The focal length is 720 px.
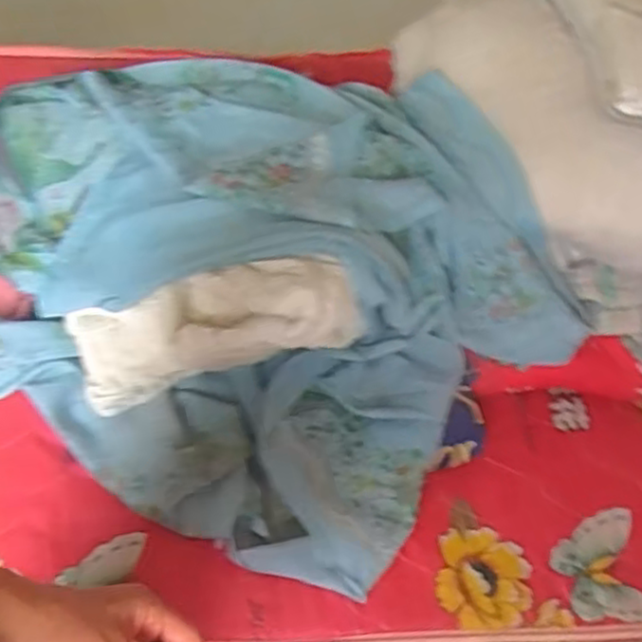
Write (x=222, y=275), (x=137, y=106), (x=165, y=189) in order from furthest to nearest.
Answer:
(x=137, y=106) > (x=165, y=189) > (x=222, y=275)

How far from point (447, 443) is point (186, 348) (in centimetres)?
39.0

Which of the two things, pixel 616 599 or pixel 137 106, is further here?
pixel 137 106

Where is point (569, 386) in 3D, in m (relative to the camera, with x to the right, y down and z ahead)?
(0.373, 0.101, 1.116)

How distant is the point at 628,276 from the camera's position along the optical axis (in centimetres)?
109.9

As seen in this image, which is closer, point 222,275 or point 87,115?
point 222,275

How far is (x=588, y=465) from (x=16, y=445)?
33.10 inches

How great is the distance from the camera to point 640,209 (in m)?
0.954

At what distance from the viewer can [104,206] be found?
1050mm

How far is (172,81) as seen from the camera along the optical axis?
48.24 inches

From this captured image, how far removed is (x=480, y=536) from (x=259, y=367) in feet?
1.280

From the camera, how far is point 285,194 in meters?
1.000

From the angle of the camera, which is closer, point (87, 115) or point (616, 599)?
point (616, 599)

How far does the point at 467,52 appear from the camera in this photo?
1284 mm

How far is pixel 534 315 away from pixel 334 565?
1.472 feet

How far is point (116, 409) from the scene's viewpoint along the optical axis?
101.7 cm

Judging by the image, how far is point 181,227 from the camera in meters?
0.993

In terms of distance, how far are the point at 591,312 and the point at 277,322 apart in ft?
1.682

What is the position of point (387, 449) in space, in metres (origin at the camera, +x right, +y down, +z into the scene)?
(0.091, 0.183, 1.012)

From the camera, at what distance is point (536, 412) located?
111.6 centimetres

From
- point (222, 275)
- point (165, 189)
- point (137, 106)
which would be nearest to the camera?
point (222, 275)

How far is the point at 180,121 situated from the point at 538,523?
790 millimetres

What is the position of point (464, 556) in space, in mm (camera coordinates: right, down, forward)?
(195, 324, 988)
